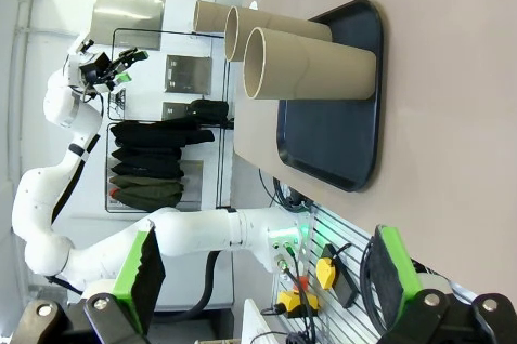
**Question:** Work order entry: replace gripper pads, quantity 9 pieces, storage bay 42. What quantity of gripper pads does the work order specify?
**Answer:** The work order specifies 9 pieces.

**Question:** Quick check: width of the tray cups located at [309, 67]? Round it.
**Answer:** approx. 3 inches

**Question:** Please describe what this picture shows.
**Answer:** The picture, which appears turned on its side, shows tan cylindrical cups and a black tray on a table, with a white robot arm and dark garments hanging on a rack in the background.

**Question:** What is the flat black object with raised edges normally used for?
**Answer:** It is normally used for carrying or holding items such as food and drinks.

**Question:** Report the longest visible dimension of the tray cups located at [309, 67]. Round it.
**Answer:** approx. 7 inches

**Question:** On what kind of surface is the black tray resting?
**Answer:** The tray is resting on a plain, light brownish tabletop.

